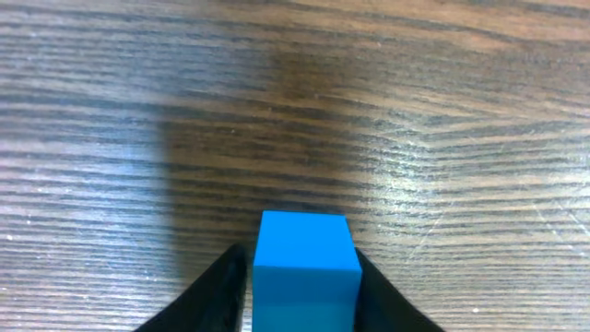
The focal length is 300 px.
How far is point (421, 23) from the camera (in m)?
0.08
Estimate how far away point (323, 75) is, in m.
0.08
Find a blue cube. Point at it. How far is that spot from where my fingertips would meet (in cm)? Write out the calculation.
Where the fingertips would meet: pixel (294, 261), depth ≈ 9.9 cm
Blue cube: pixel (308, 272), depth ≈ 7.1 cm
Ahead = object depth − fingertip depth = 7.1 − 9.9 = -2.8 cm
Right of the fingertips ≈ 0.3 cm
Down from the fingertips ≈ -0.6 cm
Straight-line distance = √(ahead² + right² + down²) = √((-2.8)² + 0.3² + (-0.6)²) = 2.9 cm
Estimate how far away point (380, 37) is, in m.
0.08
